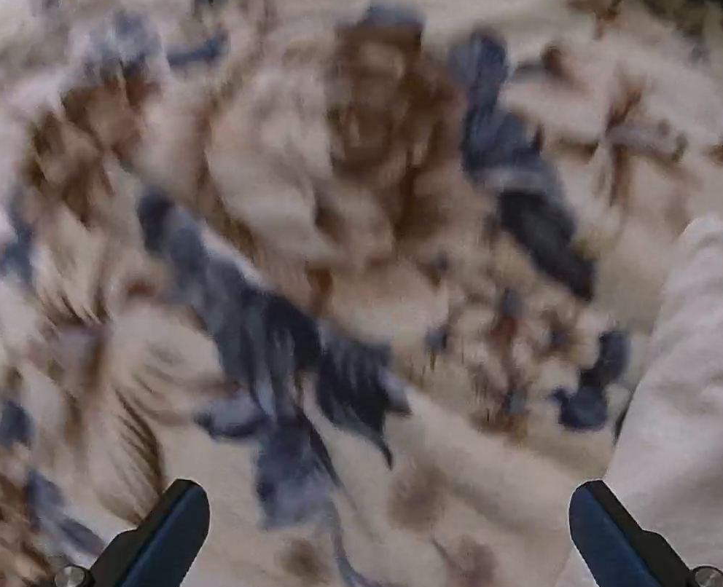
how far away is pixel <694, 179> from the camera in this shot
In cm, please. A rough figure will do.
17 centimetres
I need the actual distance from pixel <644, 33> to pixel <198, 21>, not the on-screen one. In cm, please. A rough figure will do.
30 centimetres
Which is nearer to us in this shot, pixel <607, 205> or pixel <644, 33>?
pixel <607, 205>
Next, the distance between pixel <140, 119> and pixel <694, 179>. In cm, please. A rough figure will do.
31 centimetres
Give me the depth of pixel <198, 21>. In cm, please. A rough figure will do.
27 centimetres
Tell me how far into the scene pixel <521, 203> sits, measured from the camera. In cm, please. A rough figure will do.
18 centimetres
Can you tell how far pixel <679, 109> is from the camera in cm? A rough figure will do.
18 centimetres
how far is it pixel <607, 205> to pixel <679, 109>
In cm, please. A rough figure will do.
9 centimetres
